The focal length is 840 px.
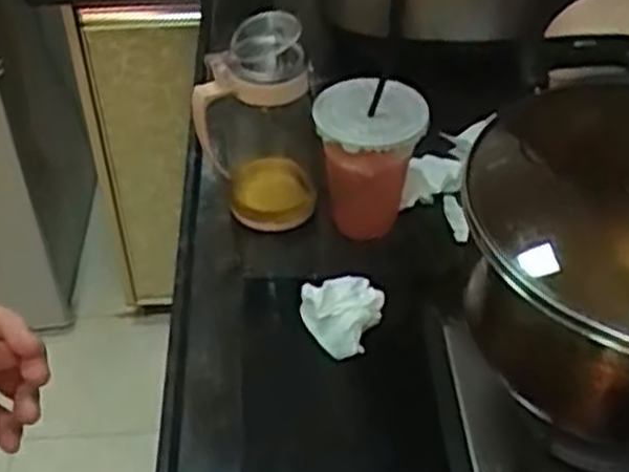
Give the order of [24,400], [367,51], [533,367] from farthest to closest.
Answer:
[367,51] > [533,367] > [24,400]

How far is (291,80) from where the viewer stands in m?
0.653

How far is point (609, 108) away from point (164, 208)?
0.969m

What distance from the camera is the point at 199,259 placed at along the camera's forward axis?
0.760 meters

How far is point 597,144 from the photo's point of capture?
561mm

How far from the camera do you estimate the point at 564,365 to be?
49.6 centimetres

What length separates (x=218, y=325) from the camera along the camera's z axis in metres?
0.676

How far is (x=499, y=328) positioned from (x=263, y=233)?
278mm

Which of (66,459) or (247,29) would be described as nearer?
(247,29)

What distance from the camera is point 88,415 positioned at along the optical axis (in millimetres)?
1370

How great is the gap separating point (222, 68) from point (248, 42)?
1.22 inches

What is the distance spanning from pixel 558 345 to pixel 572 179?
0.135 metres

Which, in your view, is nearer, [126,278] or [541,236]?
[541,236]

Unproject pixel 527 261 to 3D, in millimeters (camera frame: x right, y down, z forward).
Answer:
(138, 17, 551)

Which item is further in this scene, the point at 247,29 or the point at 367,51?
the point at 367,51

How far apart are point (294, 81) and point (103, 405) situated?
905mm

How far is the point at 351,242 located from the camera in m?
0.752

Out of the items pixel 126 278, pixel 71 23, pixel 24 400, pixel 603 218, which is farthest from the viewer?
pixel 126 278

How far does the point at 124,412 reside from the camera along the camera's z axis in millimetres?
1370

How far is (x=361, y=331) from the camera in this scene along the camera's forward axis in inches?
25.53

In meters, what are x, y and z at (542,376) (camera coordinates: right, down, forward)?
(0.139, 0.085, 0.519)

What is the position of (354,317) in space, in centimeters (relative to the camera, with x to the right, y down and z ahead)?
(3.1, 6.2, 64.5)
